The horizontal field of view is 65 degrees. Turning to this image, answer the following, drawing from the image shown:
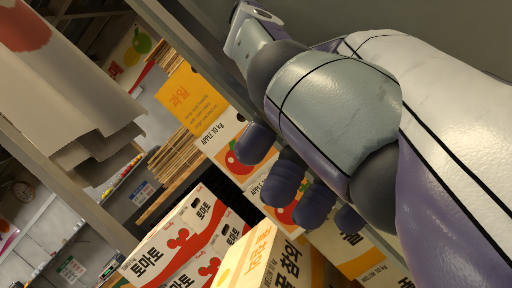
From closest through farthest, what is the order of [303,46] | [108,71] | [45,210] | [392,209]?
[392,209], [303,46], [108,71], [45,210]

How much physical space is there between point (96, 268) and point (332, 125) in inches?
236.95

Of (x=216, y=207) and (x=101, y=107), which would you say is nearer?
(x=101, y=107)

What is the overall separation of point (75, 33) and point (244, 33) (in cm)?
420.3

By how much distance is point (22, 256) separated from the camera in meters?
5.67

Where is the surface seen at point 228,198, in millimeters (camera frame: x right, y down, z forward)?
(-211, 418, 3103)

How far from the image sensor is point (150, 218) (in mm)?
2036

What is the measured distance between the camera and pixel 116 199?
4.98 meters

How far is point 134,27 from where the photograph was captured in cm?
416.3

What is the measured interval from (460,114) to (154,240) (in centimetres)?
166.1

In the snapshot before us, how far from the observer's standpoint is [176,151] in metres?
1.96

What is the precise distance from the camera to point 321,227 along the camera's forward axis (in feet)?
3.40

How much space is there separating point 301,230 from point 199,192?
32.85 inches

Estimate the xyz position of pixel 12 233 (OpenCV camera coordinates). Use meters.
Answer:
(-3.342, 1.228, 5.554)

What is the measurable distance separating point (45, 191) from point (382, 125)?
5.81 m

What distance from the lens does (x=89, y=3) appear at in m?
3.65

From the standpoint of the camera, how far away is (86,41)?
399.3 centimetres

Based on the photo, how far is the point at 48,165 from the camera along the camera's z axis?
196.4 cm

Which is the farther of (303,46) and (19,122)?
(19,122)

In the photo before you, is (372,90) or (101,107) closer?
(372,90)

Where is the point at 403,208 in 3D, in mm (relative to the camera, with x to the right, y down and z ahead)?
(26, 11, 72)

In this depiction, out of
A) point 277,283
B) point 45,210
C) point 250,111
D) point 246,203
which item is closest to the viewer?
point 250,111

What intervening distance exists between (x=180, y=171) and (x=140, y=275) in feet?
1.62
